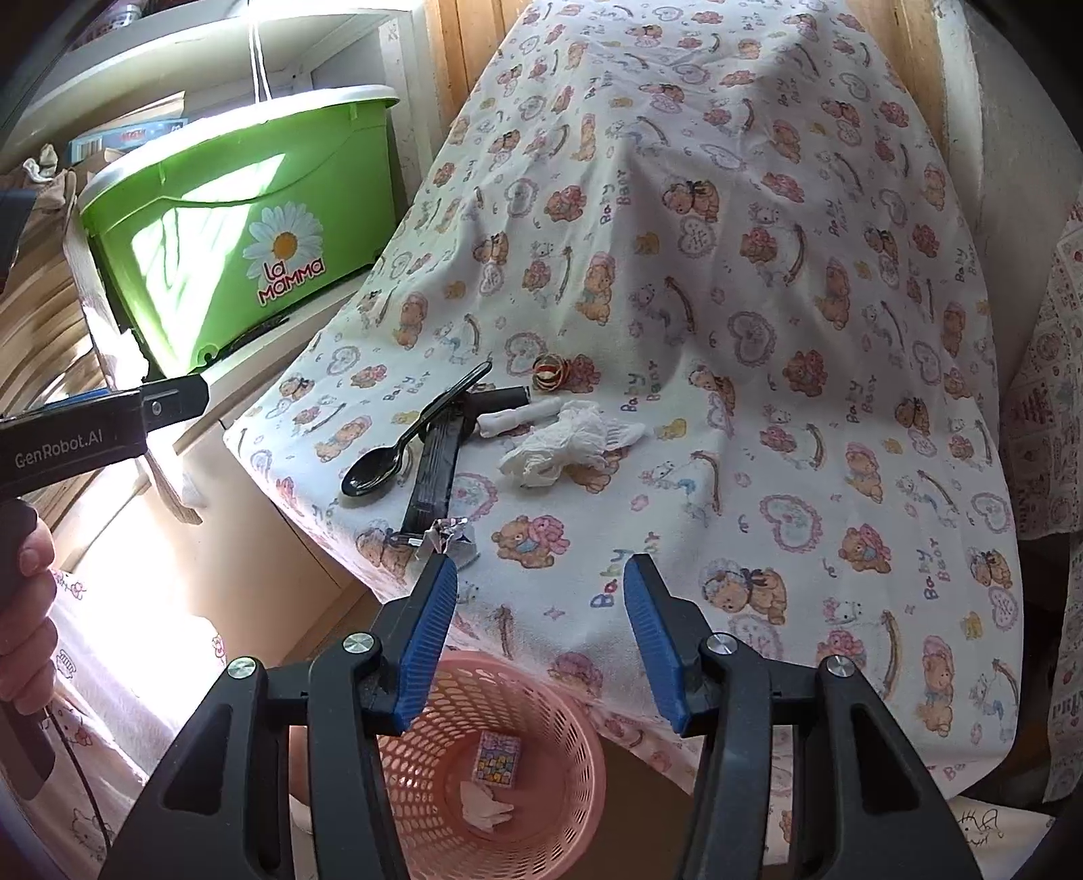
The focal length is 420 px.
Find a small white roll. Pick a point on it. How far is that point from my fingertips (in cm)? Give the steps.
Where the fingertips would meet: at (544, 570), depth ≈ 12.9 cm
Small white roll: at (514, 417), depth ≈ 23.8 cm
Ahead = object depth - fingertip depth = 23.8 - 12.9 = 10.9 cm
Right of the fingertips ≈ -1.6 cm
Down from the fingertips ≈ -5.9 cm
Total distance = √(ahead² + right² + down²) = √(10.9² + (-1.6)² + (-5.9)²) = 12.5 cm
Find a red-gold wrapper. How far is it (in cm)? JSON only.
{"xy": [550, 373], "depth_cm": 26.5}
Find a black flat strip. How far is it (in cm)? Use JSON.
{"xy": [433, 474], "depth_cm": 20.7}
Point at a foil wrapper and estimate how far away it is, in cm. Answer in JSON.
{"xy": [449, 534], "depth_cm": 17.2}
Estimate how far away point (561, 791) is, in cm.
38.8
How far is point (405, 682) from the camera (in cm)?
6.9
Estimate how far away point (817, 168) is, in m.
0.20
